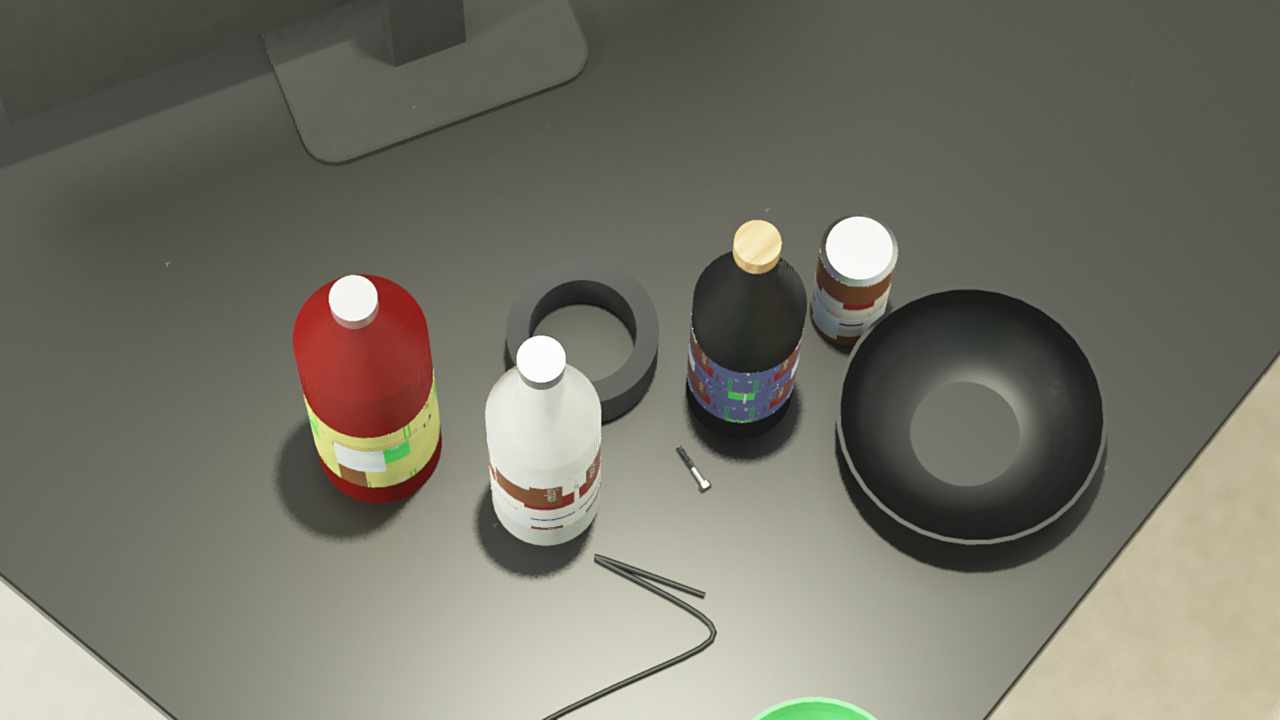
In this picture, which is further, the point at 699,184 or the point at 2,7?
the point at 699,184

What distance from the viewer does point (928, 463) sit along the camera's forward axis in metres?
2.592

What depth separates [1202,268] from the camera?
2645 mm

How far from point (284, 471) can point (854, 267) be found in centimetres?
43.0

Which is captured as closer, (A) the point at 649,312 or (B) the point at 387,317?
(B) the point at 387,317

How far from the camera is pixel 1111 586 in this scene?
11.529 ft

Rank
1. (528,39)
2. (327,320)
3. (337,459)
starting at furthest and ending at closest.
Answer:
(528,39) → (337,459) → (327,320)

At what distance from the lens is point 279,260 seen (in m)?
2.637

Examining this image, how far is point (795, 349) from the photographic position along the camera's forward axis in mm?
2464

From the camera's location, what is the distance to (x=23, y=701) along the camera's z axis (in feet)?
11.366

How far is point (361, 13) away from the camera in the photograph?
268.8 cm

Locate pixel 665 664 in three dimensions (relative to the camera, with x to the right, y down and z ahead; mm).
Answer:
(18, 211, 2543)

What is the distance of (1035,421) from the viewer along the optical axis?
2.601 m

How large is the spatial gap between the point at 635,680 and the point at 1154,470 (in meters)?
0.398

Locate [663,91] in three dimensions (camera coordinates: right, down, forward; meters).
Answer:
(0.017, -0.196, 2.682)

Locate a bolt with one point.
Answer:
[694, 470]

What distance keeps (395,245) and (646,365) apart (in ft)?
0.703

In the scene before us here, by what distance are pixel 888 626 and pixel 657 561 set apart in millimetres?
167
